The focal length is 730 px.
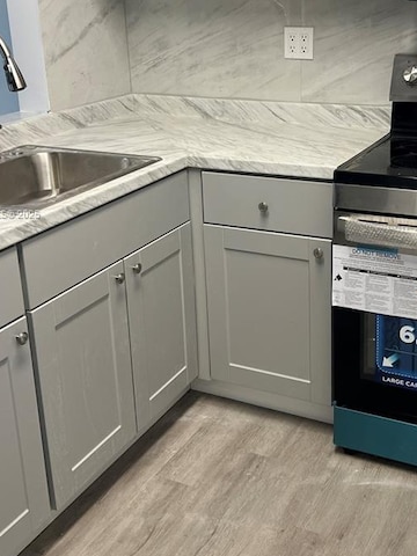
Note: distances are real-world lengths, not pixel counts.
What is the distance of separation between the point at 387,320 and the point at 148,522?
86cm

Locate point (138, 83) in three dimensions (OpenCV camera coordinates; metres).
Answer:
(-0.28, -0.78, 2.90)

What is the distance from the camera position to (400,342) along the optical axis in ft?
6.62

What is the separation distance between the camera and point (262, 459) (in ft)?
7.51

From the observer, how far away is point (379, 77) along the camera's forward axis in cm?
241

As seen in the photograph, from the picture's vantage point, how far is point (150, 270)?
2.17 meters

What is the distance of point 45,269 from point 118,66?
133 centimetres

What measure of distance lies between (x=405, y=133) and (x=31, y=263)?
124cm

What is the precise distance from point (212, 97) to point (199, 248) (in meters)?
0.73

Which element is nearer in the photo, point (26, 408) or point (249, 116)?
point (26, 408)

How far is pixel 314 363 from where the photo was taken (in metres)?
2.29

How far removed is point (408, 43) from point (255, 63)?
575 millimetres

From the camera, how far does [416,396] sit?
6.73 feet

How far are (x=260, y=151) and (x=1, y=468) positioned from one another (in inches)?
44.7

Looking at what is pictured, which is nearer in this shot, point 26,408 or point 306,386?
point 26,408

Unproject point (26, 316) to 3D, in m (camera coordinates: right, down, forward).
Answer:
(-0.42, 0.09, 1.74)

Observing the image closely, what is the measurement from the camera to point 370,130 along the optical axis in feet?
8.03

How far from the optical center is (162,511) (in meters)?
2.11

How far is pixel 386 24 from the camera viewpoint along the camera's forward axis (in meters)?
2.34

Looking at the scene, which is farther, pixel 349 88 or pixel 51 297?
pixel 349 88

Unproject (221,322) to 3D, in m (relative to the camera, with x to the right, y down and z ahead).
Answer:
(0.05, 0.14, 2.41)
